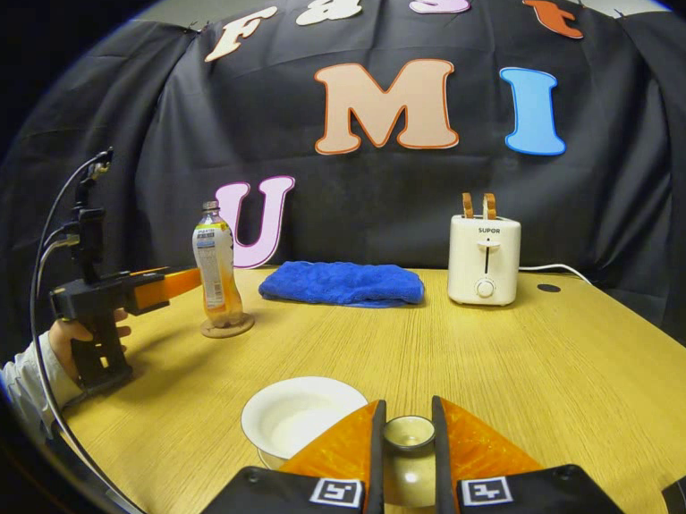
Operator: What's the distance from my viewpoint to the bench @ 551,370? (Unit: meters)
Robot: Close to 0.244 meters.
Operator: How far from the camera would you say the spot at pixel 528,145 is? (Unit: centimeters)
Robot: It's about 58.5 centimeters away.
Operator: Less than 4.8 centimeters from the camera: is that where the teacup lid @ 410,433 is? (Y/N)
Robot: N
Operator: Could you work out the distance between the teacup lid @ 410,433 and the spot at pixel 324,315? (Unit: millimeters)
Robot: Somewhere around 380 millimeters.
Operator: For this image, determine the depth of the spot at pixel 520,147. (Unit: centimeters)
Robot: The spot at pixel 520,147 sits about 59.5 centimeters away.
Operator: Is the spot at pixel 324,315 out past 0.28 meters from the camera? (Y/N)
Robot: Y
